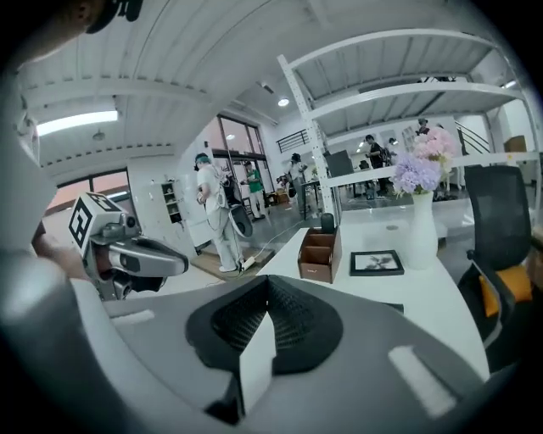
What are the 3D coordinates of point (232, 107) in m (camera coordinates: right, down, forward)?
(-1.415, -4.089, 4.072)

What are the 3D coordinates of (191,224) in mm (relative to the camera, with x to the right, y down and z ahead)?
(-1733, 266, 2631)

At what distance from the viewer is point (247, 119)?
4.769m

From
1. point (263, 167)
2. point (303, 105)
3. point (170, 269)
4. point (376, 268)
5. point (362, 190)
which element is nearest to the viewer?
point (170, 269)

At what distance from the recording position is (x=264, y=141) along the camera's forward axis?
18.699 feet

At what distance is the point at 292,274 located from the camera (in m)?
0.409

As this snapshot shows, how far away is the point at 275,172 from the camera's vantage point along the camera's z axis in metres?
6.161

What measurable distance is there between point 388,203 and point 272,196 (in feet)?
14.069

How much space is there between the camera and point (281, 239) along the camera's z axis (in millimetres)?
1971

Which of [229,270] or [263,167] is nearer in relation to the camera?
[229,270]

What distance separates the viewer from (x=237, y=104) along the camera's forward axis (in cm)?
400.5

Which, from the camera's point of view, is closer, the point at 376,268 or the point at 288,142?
the point at 376,268

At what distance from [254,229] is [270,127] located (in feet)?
18.415

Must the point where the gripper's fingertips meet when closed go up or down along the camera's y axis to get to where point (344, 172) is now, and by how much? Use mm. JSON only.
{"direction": "up", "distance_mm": 319}

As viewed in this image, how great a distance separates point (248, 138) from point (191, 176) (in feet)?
11.225

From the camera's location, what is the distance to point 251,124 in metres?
5.335

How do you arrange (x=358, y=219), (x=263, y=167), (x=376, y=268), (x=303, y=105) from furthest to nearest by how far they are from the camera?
(x=263, y=167), (x=358, y=219), (x=303, y=105), (x=376, y=268)

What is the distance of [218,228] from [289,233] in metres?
1.140

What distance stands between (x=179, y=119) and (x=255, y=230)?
272.9cm

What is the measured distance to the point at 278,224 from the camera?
9.255 ft

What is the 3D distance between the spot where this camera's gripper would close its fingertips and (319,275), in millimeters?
301

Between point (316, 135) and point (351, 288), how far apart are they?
76.6 centimetres

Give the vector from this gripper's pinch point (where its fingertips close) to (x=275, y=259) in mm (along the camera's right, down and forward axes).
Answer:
(36, 152, 429)

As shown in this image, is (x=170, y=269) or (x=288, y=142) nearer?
(x=170, y=269)

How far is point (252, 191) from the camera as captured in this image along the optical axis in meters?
3.681

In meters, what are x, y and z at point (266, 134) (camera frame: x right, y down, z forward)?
(-0.084, -3.814, 5.714)

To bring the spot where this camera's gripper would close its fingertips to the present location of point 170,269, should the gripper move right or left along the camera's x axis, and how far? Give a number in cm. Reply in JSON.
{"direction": "left", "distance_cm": 11.3}
